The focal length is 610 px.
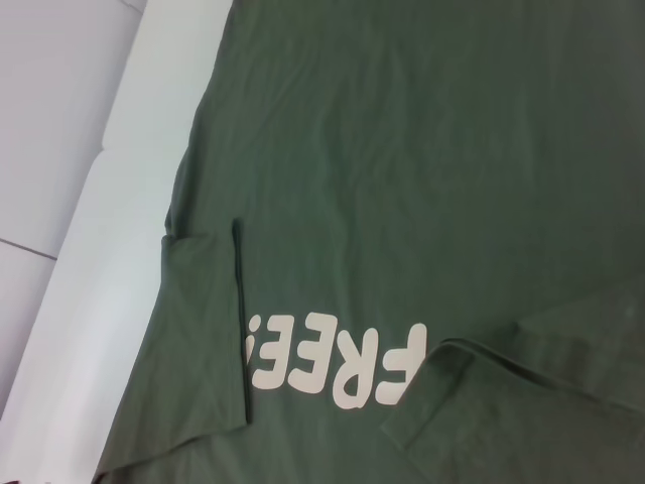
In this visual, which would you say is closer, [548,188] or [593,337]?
[593,337]

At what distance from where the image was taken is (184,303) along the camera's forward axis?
537 mm

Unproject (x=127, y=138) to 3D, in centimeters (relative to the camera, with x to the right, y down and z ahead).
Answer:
(-25.4, -13.4, 77.7)

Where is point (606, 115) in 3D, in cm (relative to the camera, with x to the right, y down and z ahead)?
(14.4, -6.7, 32.0)

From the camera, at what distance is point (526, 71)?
367mm

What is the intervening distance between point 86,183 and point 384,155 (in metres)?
0.543

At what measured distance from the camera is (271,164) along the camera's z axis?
1.720 feet

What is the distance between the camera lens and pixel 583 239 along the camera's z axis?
305 mm

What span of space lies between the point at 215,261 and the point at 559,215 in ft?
1.002

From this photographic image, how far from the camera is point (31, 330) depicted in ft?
2.580

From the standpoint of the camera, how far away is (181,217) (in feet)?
1.930

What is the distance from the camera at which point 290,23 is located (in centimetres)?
58.5

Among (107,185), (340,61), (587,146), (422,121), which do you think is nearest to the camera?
(587,146)

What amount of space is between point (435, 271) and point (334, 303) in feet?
0.270

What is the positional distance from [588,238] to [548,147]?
2.41 inches

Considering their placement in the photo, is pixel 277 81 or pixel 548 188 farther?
pixel 277 81

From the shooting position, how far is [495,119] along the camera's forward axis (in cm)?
37.0

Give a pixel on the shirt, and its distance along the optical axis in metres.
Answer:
[403,151], 0.416 metres
